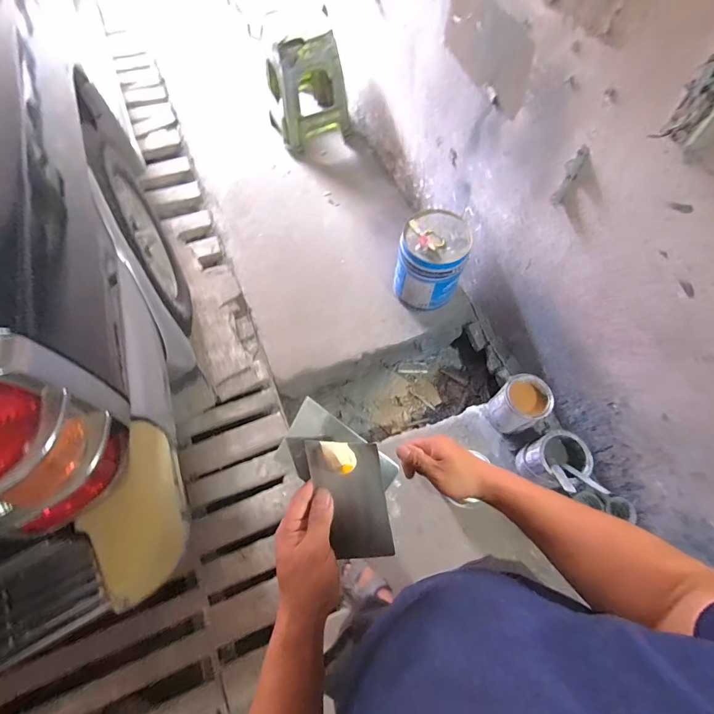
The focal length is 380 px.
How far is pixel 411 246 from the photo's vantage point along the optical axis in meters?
1.459

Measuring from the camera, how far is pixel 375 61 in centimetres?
191.3

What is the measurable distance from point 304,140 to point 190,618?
223.7 centimetres

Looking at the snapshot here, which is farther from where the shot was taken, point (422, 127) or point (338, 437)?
point (422, 127)

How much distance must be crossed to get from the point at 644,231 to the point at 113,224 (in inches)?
50.38

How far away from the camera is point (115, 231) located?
93.0 cm

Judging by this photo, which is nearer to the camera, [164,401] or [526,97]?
[164,401]

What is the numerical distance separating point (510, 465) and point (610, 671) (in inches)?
52.65

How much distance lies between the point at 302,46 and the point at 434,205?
1.006 meters

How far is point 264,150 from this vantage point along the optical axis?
7.337 ft

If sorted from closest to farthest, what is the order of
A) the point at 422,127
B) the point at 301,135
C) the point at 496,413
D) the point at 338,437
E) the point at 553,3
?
the point at 338,437 < the point at 553,3 < the point at 496,413 < the point at 422,127 < the point at 301,135

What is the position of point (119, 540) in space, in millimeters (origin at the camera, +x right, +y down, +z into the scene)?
(-429, 331, 692)

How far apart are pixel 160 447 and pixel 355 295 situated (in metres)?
1.183

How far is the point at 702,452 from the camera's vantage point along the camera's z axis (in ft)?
3.240

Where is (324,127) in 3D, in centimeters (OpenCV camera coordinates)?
(-18.1, -128.2, 213.9)

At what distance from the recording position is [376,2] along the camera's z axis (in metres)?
1.669

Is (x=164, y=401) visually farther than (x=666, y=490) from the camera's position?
No

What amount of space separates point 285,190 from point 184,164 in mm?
643

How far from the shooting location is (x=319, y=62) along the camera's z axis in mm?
1953

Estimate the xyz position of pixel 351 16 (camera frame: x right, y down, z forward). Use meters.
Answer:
(-0.030, -1.744, 1.962)

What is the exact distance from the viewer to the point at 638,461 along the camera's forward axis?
120.1cm

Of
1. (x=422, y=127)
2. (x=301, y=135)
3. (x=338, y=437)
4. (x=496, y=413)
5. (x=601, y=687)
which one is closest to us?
(x=601, y=687)

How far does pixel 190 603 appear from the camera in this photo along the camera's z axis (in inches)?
47.56
